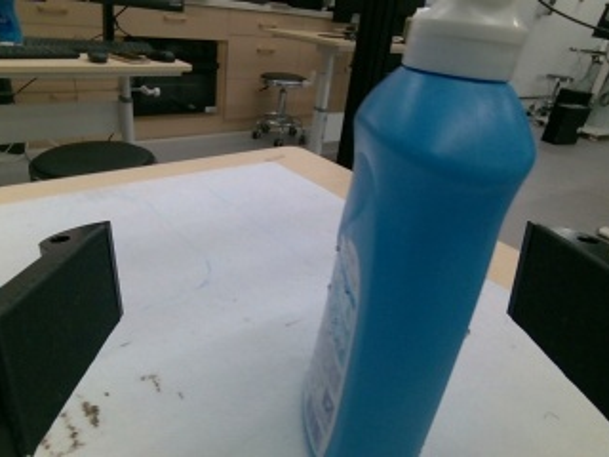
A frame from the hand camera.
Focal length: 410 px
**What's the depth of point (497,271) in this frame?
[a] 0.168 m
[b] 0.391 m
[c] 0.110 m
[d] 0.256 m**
[b]

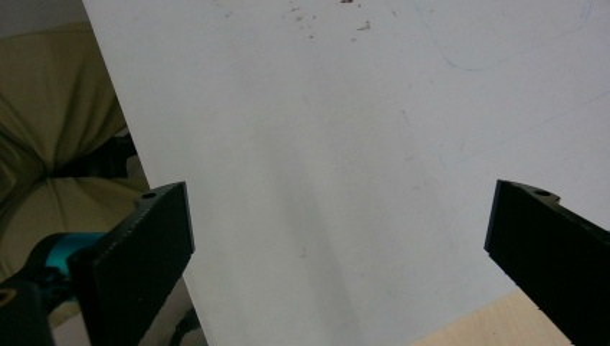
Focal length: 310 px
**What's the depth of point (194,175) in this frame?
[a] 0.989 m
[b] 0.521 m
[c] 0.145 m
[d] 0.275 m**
[d]

